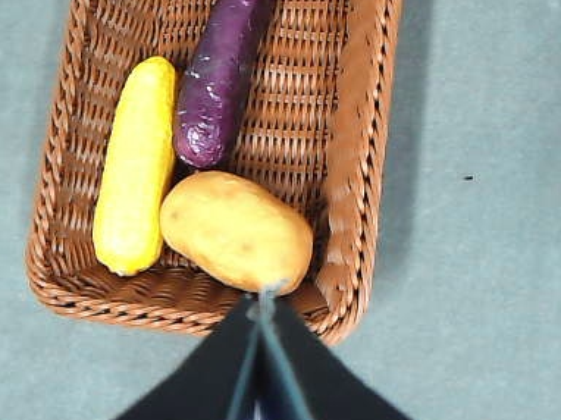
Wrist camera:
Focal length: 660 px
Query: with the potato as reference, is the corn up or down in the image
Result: up
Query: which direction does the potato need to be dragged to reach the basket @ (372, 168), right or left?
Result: right
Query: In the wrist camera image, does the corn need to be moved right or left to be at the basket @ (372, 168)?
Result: right
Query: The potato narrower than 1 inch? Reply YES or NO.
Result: NO
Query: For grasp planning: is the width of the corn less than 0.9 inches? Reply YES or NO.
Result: NO
